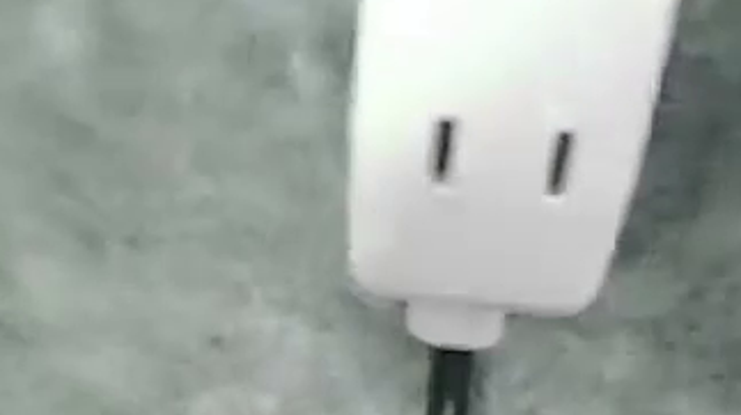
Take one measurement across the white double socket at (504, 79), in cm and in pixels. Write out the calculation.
Actual size ≈ 3.0 cm
Edge pixels: (354, 54), (655, 105)
Size in the image = √((655 - 354)² + (105 - 54)²) = 305 px
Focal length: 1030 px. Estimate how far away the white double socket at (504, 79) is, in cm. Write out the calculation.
Distance from the camera = focal length · actual size / size in the image = 1030 · 3.0 / 305 = 10.1 cm
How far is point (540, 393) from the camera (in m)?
0.137
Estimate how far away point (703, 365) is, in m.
0.135
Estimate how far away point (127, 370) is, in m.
0.137
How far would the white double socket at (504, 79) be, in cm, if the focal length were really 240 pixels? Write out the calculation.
Distance from the camera = focal length · actual size / size in the image = 240 · 3.0 / 305 = 2.4 cm
